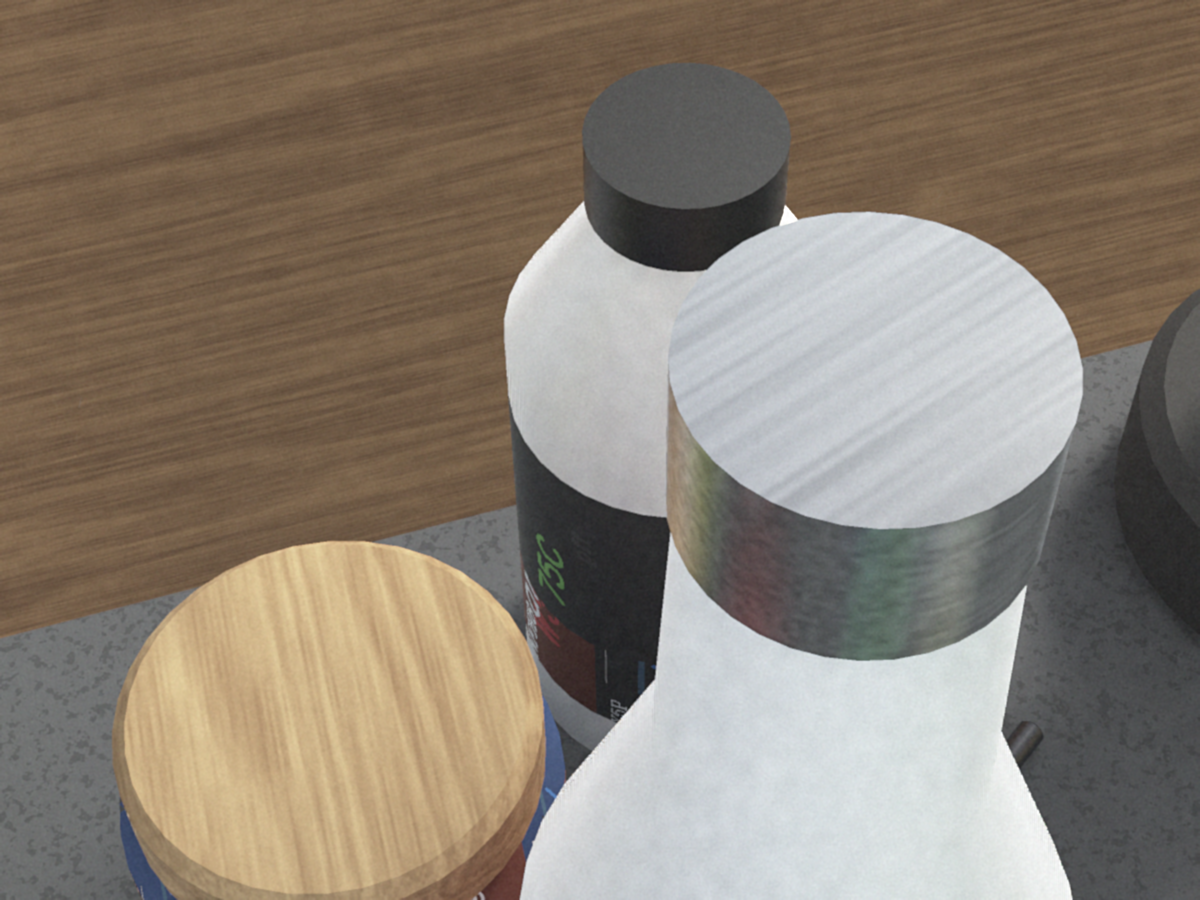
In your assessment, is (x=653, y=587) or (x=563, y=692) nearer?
(x=653, y=587)

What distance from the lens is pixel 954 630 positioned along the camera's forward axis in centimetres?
15.7

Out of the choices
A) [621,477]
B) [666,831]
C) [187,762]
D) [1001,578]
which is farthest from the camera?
[621,477]

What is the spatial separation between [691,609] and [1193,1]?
0.760 m

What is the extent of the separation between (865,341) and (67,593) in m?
0.826

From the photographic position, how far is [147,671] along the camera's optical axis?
0.922ft

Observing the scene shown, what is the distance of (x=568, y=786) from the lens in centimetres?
22.9

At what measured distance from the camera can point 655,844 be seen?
195mm

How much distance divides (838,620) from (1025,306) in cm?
2.7

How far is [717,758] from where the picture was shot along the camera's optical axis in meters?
0.177

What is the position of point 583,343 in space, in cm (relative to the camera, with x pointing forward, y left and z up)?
(31.7, 0.2, 1.6)

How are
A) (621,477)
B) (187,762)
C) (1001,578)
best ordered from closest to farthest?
(1001,578) → (187,762) → (621,477)

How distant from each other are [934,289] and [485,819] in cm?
13.1

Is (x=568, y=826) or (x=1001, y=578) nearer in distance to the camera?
(x=1001, y=578)

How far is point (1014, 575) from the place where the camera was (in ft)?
0.513

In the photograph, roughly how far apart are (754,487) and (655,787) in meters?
0.056

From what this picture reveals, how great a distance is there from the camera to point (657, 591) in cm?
34.6

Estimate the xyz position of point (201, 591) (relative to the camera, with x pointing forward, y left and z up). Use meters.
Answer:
(0.289, 0.055, -0.019)

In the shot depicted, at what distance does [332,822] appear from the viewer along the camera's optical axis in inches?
10.51

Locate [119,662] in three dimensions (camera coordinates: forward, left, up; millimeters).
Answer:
(410, 94, -41)

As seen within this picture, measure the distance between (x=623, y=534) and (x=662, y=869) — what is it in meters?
0.143

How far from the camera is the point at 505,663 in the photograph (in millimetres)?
281
